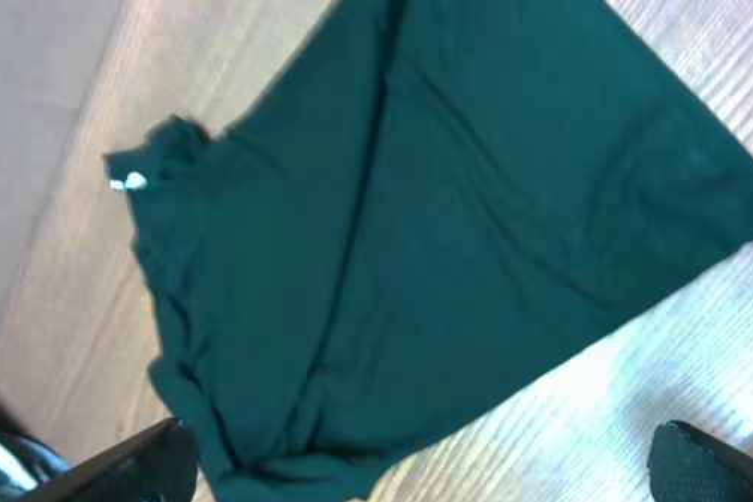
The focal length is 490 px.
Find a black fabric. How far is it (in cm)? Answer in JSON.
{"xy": [478, 182], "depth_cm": 40.2}
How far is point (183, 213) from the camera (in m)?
0.517
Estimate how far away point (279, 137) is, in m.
0.469
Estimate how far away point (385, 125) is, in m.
0.430
